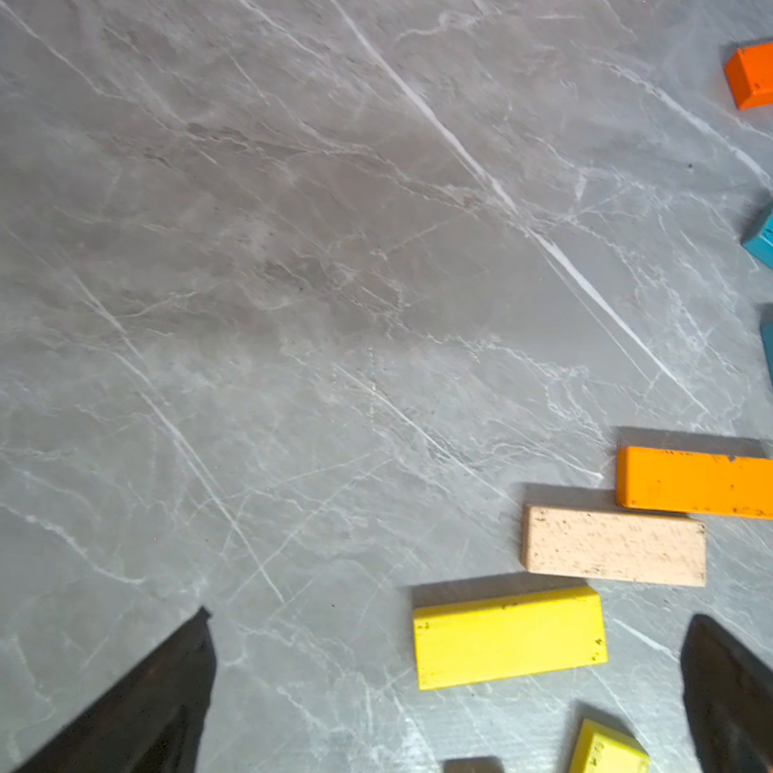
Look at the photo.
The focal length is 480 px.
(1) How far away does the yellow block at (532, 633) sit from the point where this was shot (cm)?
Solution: Roughly 22.0 centimetres from the viewpoint.
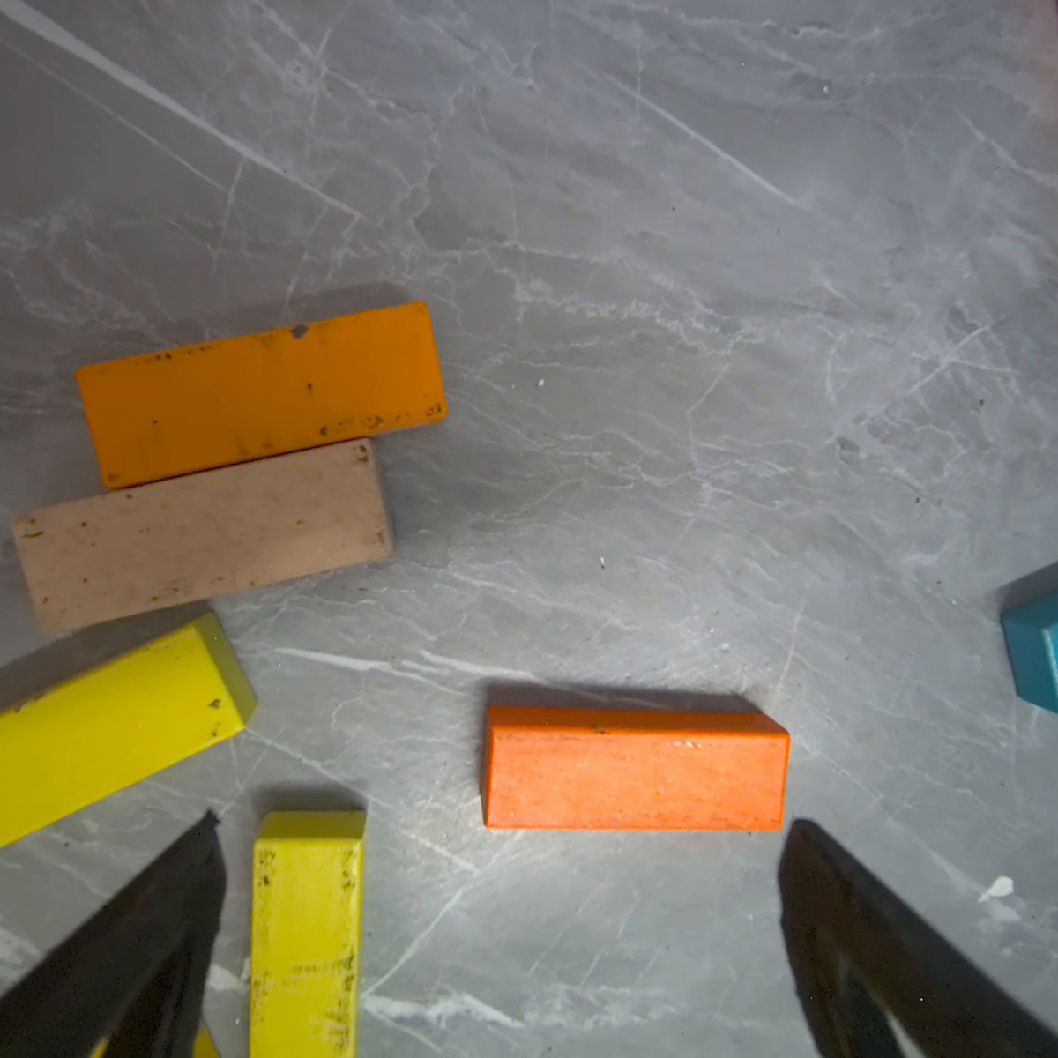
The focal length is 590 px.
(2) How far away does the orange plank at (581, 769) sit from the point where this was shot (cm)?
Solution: Roughly 16.5 centimetres from the viewpoint.
